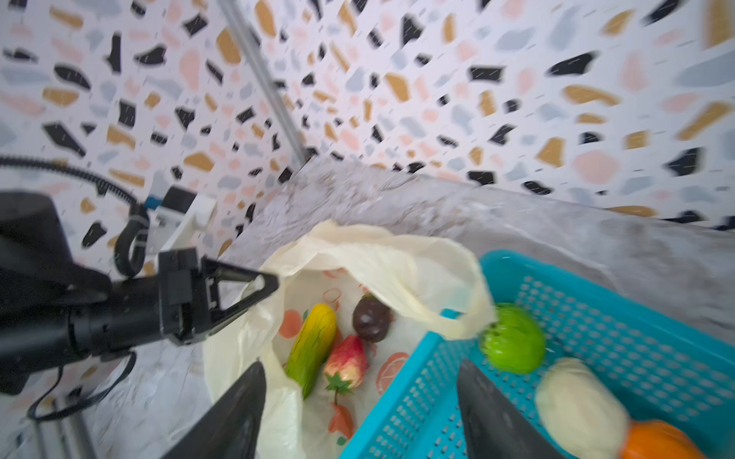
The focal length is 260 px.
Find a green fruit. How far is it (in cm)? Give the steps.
Position in the image: (513, 337)
Endpoints: (500, 370), (529, 313)
Size in pixels = sqrt((529 - 500)**2 + (370 - 313)**2) = 64 px
True size ~ 7.0 cm
Distance = focal length * true size / size in pixels = 260 * 7.0 / 64 = 28.4 cm
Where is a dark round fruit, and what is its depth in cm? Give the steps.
Position in the image: (372, 318)
Endpoints: (355, 308), (388, 332)
Size in pixels = sqrt((388 - 355)**2 + (332 - 308)**2) = 41 px
True size ~ 5.8 cm
Distance = focal length * true size / size in pixels = 260 * 5.8 / 41 = 36.8 cm
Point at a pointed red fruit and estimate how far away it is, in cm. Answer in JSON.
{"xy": [345, 366], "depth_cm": 33.7}
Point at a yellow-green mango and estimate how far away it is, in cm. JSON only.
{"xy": [312, 345], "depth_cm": 37.4}
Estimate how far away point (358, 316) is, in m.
0.374
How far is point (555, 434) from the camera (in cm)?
25.2
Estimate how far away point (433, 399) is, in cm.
30.6
